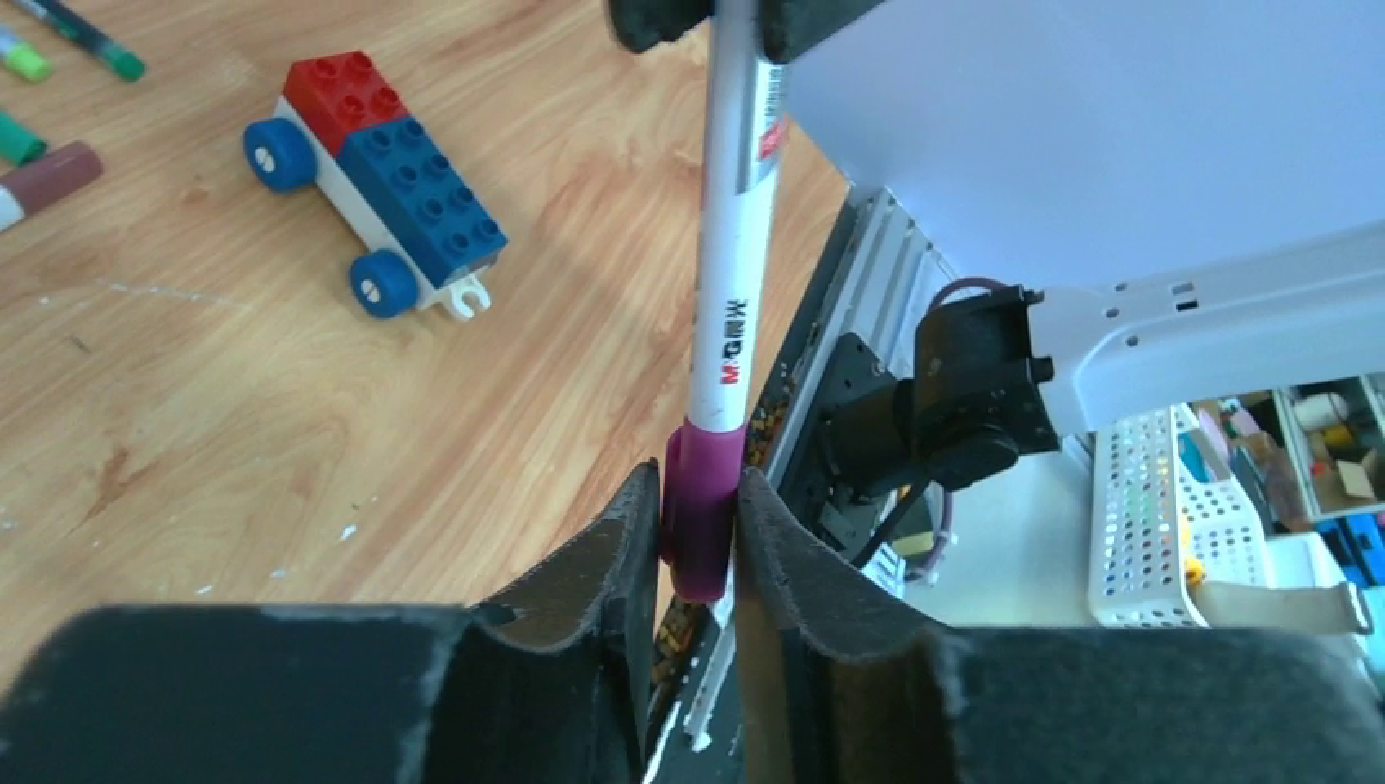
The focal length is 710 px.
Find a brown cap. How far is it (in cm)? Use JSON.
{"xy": [49, 178], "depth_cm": 23.0}
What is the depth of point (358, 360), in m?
0.286
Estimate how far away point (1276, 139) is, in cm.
52.1
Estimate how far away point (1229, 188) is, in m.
0.555
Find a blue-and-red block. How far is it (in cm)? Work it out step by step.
Position in the image: (338, 93)
Opposite edges: (312, 59), (476, 269)
Span in the image = √((476 − 312)² + (269 − 59)²) = 266 px
True span ≈ 9.8 cm
Distance = focal length × true span ÷ span in the image = 710 × 9.8 ÷ 266 = 26.2 cm
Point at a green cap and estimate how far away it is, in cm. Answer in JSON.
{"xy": [36, 64], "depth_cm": 24.1}
